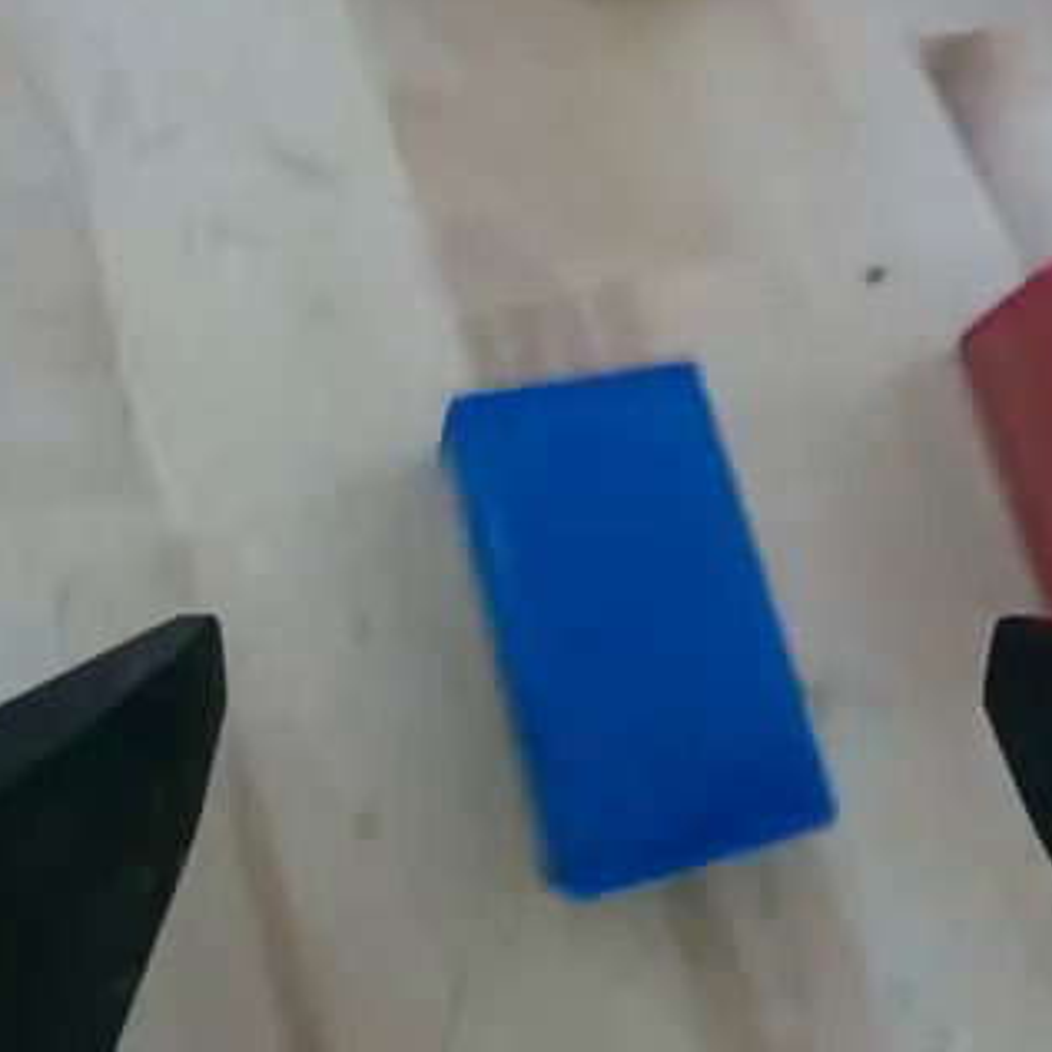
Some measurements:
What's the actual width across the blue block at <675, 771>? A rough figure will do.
About 31 mm, judging by the image.

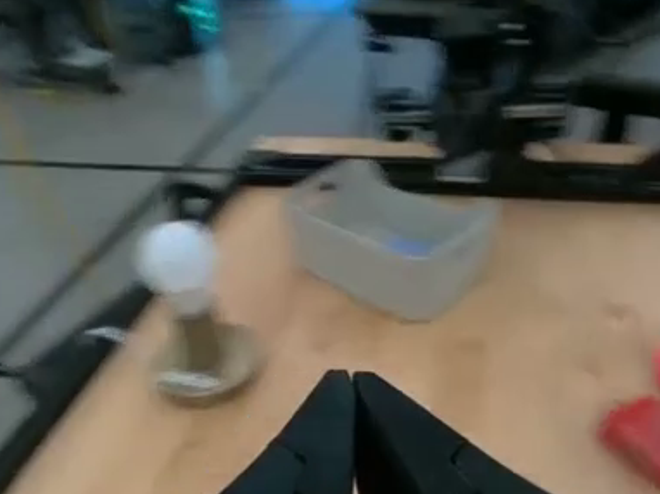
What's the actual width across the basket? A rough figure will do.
About 212 mm, judging by the image.

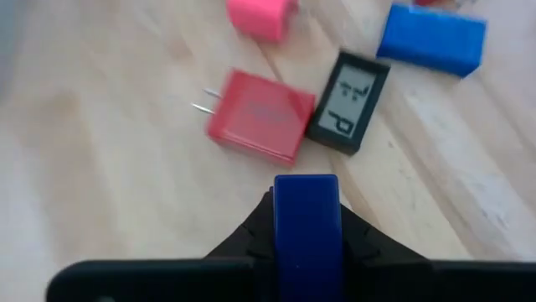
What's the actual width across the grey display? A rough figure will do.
About 22 mm, judging by the image.

